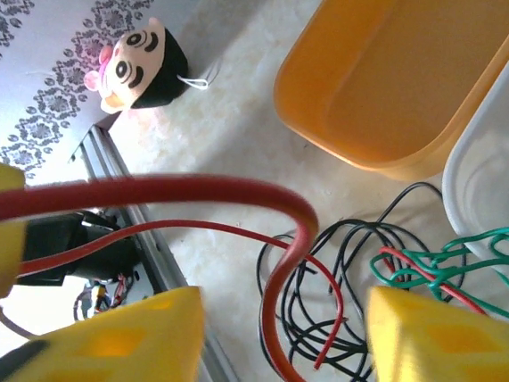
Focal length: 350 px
[INFO] three-part end effector move to the orange tray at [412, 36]: Right: 0.12 m, up: 0.05 m and forward: 0.27 m
